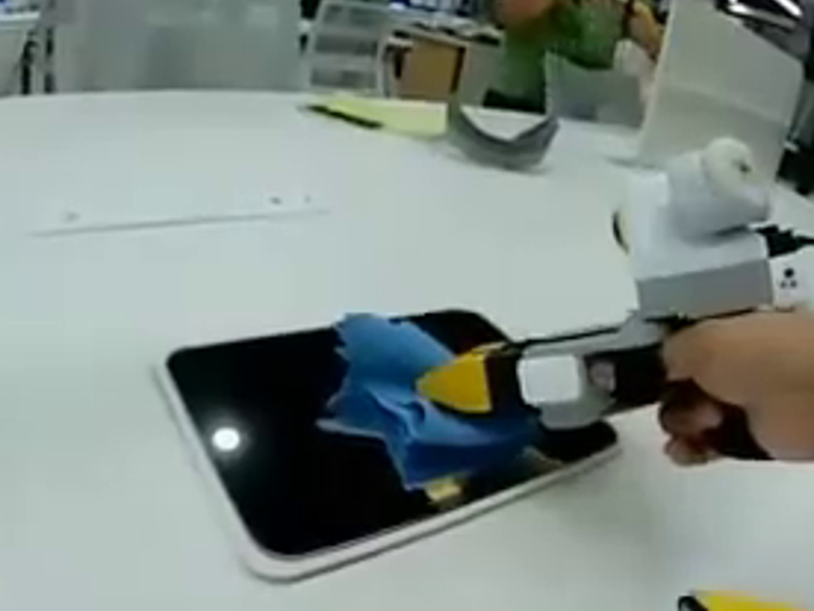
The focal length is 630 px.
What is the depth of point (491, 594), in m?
0.24
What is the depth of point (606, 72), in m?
1.46
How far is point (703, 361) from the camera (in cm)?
22.5
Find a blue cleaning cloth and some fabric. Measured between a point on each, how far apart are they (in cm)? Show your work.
Blue cleaning cloth: at (437, 444), depth ≈ 29.7 cm
Fabric: at (582, 33), depth ≈ 137.7 cm
Offset in the image plane ≈ 102.1 cm
Depth offset = 137.7 - 29.7 = 108.0 cm
Distance = √(offset in the image plane² + depth offset²) = √(102.1² + 108.0²) = 148.6 cm
